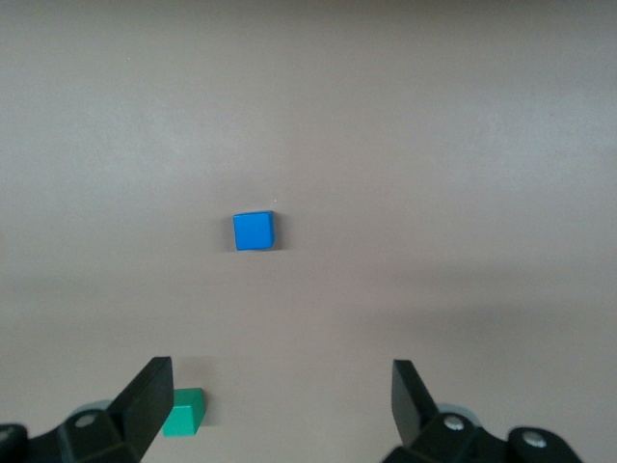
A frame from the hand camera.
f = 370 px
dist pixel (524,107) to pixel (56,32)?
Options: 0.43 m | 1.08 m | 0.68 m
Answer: 0.68 m
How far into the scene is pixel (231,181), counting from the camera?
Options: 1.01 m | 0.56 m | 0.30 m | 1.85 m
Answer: 0.56 m
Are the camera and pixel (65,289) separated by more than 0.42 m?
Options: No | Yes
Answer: Yes
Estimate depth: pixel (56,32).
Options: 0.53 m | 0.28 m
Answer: 0.53 m
